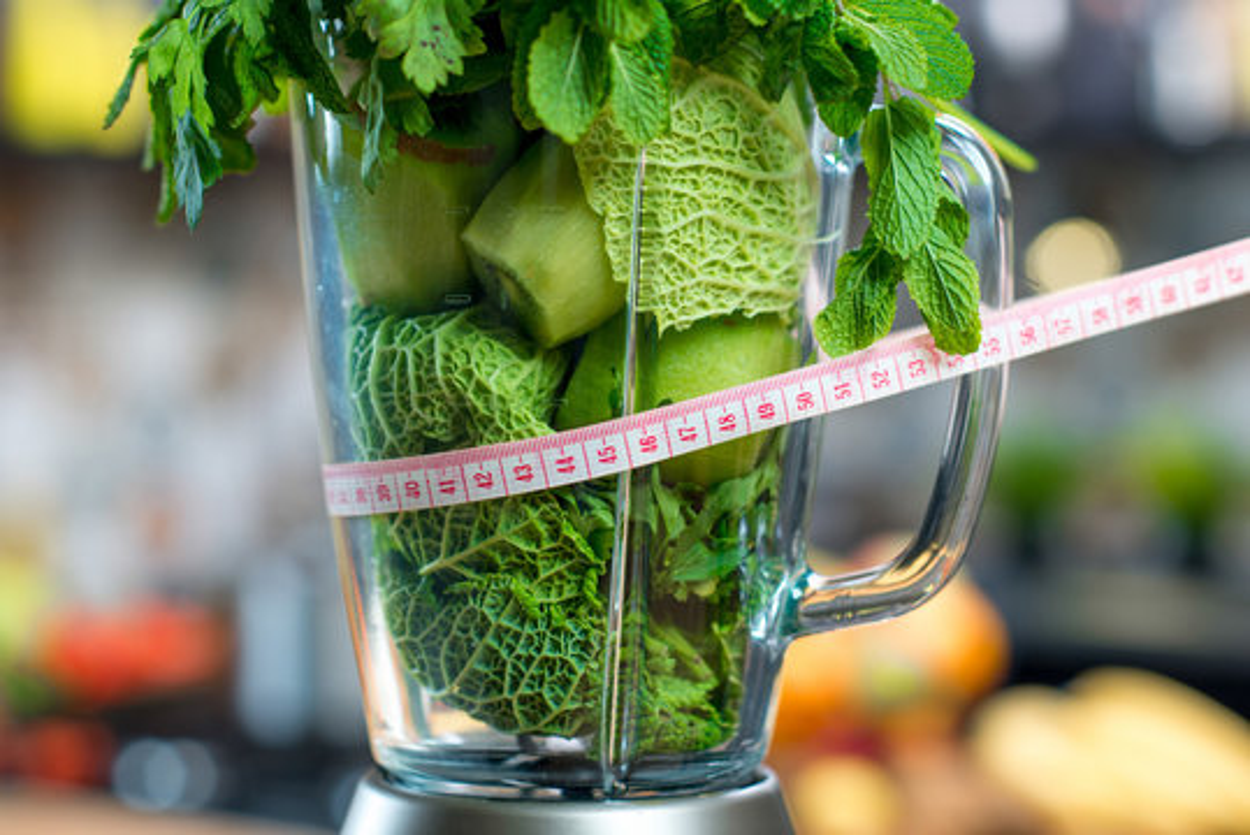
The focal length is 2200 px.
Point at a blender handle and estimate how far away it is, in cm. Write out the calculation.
Position in the image: (963, 430)
Edge pixels: (889, 615), (1000, 165)
Apparent span = √((1000 - 889)² + (615 - 165)²) = 463 px
Physical span ≈ 11.6 cm
Depth = focal length · physical span / apparent span = 2200 · 11.6 / 463 = 55.1 cm
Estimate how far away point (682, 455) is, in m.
0.52
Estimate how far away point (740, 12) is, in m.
0.50
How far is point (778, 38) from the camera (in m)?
0.50
